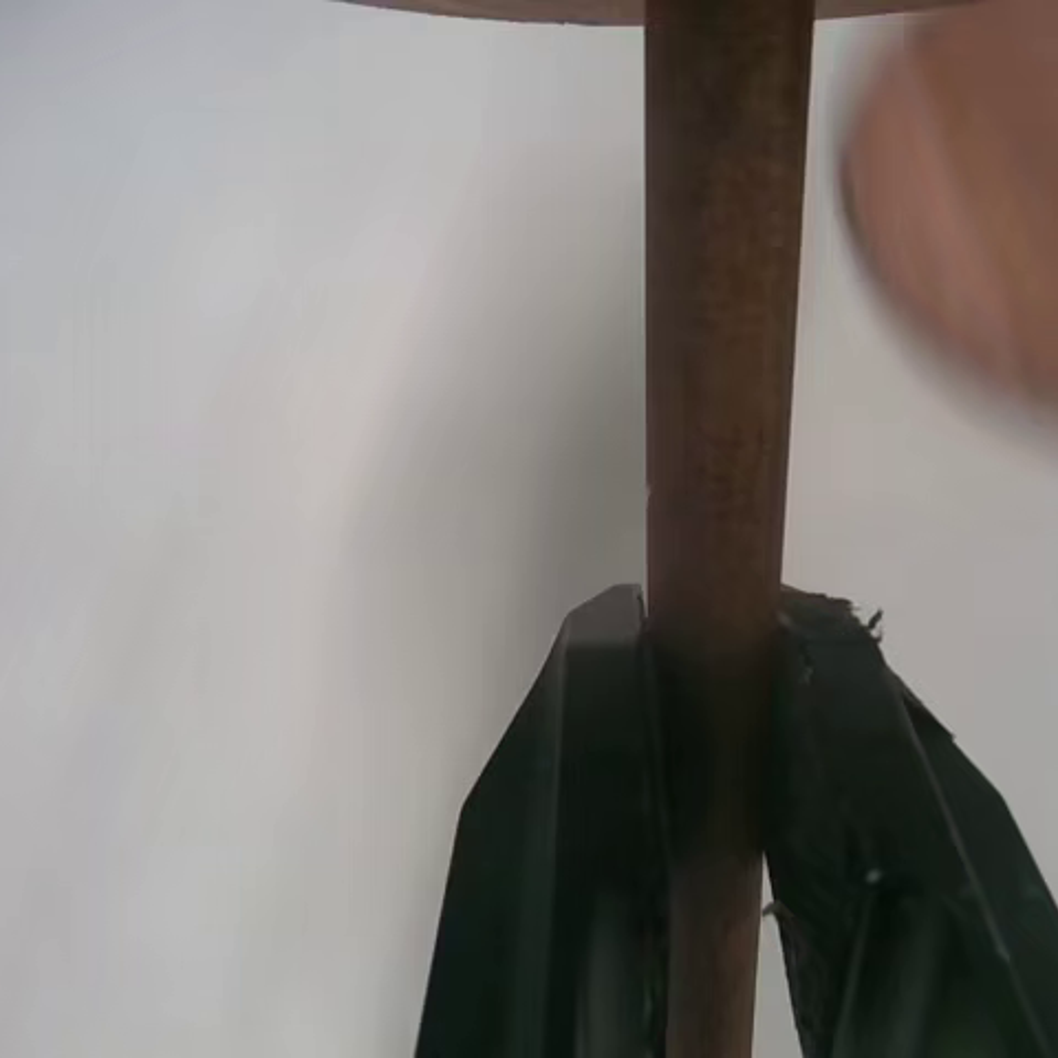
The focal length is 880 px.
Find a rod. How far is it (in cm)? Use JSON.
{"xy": [726, 60], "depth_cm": 6.6}
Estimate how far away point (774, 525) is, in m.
0.079
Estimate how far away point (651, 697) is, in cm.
7.5
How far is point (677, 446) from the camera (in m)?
0.077
